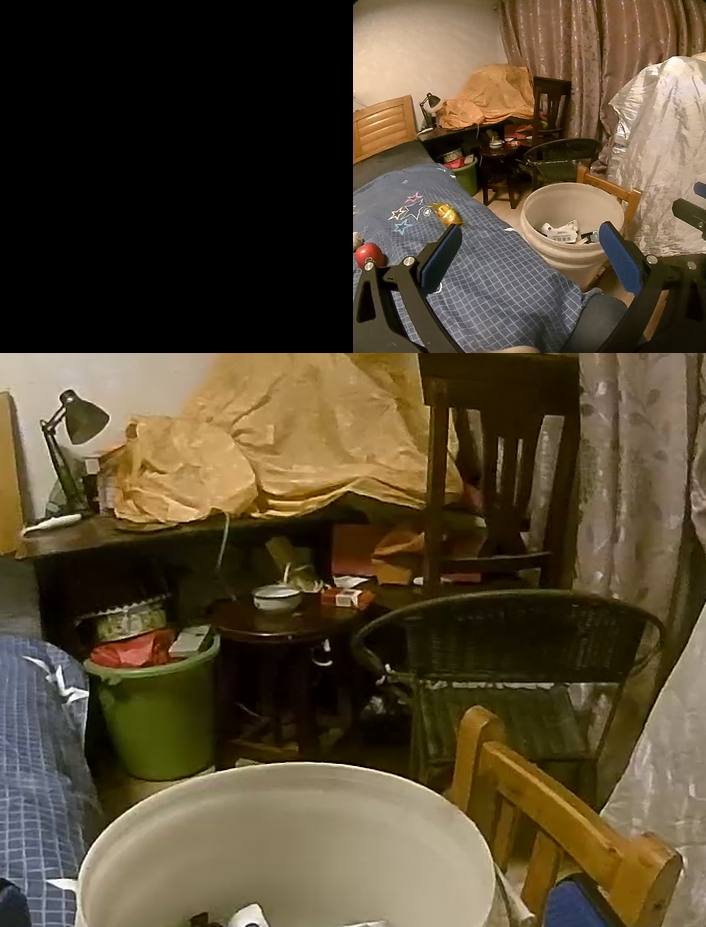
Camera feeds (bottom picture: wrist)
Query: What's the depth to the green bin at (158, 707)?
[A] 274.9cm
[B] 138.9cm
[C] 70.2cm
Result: B
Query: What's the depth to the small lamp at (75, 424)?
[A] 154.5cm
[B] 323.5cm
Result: A
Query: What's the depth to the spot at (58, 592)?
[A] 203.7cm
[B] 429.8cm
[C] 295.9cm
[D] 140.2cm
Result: D
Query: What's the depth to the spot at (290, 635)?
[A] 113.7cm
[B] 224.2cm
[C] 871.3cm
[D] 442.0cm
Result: A
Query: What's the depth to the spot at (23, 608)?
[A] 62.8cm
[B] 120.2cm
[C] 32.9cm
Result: B
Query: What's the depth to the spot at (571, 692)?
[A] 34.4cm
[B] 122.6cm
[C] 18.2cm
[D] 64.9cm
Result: B
